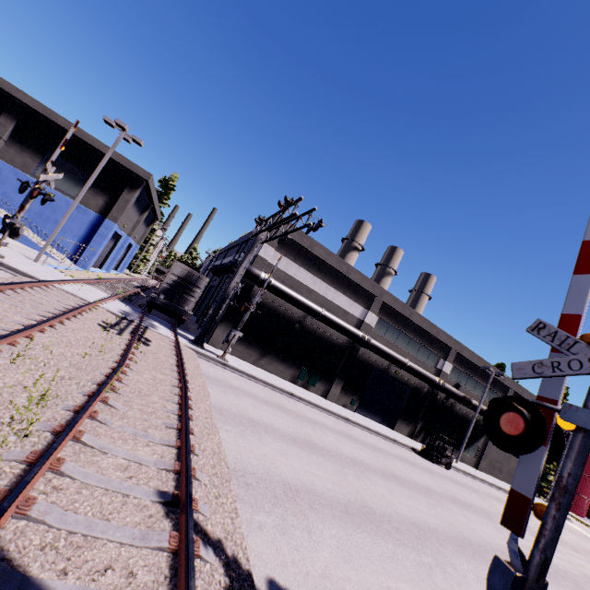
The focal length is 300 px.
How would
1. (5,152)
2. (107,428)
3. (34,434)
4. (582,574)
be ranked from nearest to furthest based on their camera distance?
(34,434)
(107,428)
(582,574)
(5,152)

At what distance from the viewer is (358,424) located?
2172 cm

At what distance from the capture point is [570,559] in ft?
51.6

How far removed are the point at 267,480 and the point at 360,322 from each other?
19972 mm

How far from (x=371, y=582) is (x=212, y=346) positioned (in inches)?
677

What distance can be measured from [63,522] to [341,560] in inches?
196

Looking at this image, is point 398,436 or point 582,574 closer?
point 582,574

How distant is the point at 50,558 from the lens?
3.05 metres

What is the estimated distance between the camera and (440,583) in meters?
6.82

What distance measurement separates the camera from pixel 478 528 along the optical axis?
1255cm

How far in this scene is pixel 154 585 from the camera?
10.9ft

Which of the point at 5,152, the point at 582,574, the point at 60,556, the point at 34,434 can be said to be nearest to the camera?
the point at 60,556

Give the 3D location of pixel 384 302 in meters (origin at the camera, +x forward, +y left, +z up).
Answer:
(26.81, -8.17, -0.71)

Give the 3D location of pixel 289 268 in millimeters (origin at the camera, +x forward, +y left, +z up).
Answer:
(23234, 399, 2069)

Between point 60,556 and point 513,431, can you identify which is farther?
point 513,431

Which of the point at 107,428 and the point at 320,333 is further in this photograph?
the point at 320,333

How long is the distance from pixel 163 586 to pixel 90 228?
3098 centimetres

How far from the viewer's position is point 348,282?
2533 centimetres

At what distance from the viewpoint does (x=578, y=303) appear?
422 cm

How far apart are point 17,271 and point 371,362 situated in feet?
81.7

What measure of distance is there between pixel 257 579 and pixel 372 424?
74.7 feet

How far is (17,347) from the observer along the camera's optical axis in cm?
691

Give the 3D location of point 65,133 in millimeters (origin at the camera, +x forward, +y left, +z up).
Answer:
(26125, 20288, 14328)
